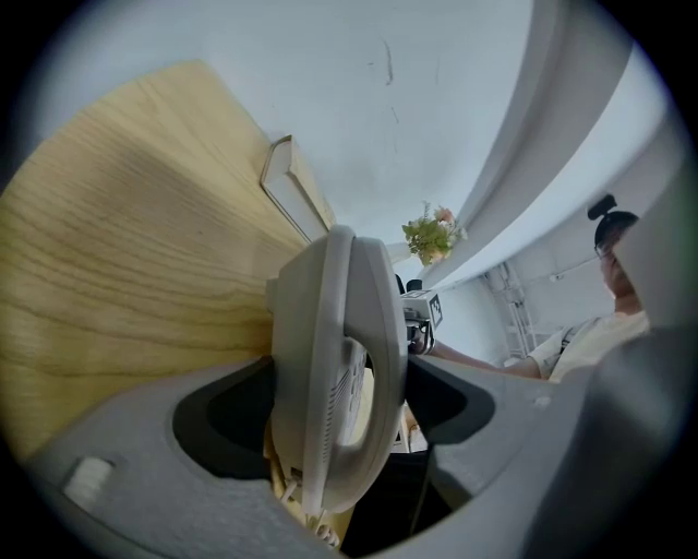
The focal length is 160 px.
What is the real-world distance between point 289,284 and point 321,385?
5.3 centimetres

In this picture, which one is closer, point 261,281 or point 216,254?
point 216,254

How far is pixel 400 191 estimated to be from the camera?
18.55 inches

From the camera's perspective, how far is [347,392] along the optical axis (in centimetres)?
7.7

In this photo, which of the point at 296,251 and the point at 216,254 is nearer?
the point at 216,254

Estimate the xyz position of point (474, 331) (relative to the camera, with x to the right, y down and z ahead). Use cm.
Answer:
(243.0, 102.3, 260.5)

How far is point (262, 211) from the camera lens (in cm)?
17.6

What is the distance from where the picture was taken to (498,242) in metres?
0.766

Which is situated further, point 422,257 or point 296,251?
point 422,257

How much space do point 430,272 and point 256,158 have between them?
6.098 ft

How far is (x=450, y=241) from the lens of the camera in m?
0.381

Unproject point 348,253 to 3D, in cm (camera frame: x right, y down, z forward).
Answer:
(0.1, -1.2, 7.9)

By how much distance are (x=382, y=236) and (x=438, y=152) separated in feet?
1.327

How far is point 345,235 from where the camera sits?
8.0 cm

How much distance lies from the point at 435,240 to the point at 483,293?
3.385m

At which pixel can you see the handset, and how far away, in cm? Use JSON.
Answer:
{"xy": [383, 295], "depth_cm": 7.2}

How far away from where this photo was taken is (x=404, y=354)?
0.220 ft

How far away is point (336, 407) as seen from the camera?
0.066 meters
